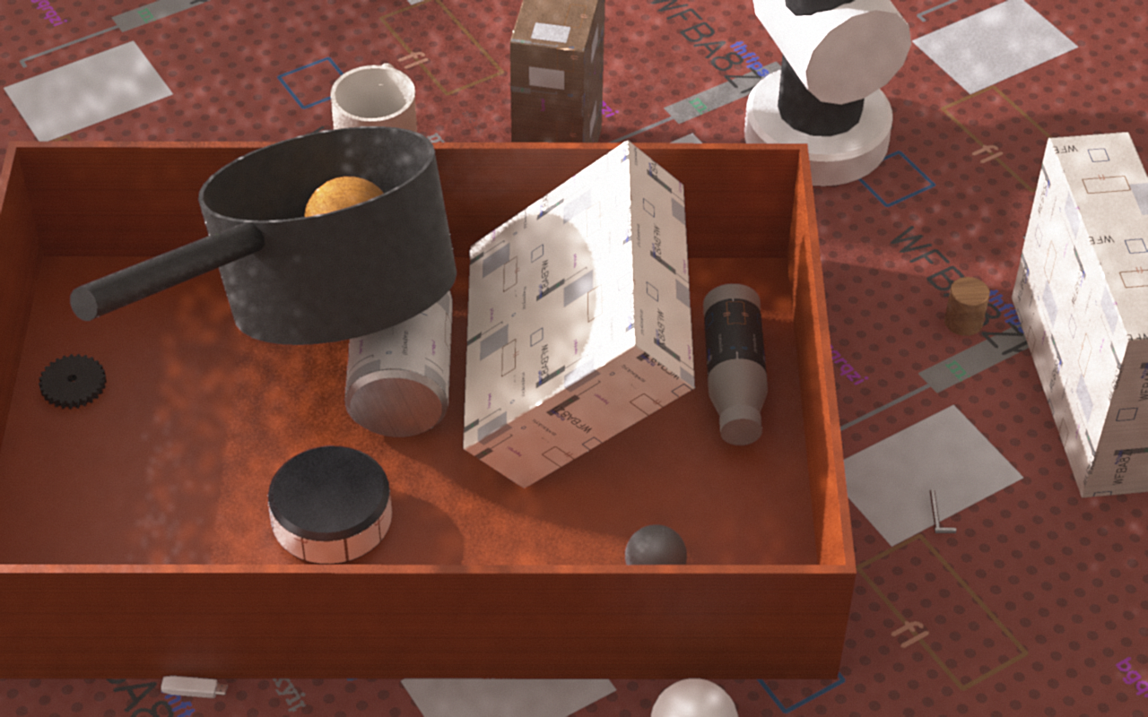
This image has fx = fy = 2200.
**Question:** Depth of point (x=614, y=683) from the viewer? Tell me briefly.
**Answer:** Roughly 1.48m from the viewpoint.

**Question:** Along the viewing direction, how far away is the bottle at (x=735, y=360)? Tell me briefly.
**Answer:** Roughly 1.61m from the viewpoint.

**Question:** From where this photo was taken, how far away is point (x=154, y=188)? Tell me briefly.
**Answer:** That's 1.68m.

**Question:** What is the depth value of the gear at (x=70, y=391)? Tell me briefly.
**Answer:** Close to 1.63m.

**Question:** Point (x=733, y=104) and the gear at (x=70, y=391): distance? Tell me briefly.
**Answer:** About 0.61m.

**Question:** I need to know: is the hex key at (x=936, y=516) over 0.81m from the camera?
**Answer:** yes

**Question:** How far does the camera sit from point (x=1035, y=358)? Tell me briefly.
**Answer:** Point (x=1035, y=358) sits about 1.67m away.

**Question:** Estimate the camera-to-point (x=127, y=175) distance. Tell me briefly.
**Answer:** 1.67m, roughly.

